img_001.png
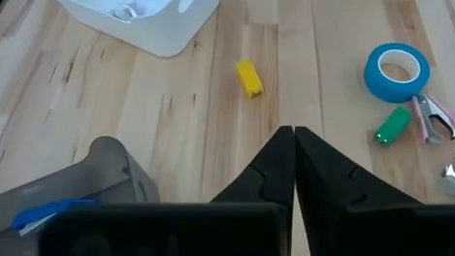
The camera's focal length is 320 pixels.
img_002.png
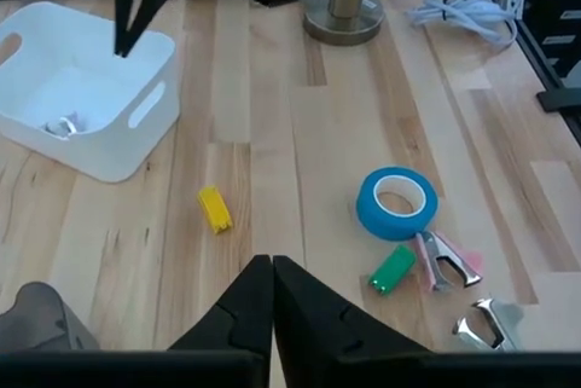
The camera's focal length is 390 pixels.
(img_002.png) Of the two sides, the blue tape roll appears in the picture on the right.
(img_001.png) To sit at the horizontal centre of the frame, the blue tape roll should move left.
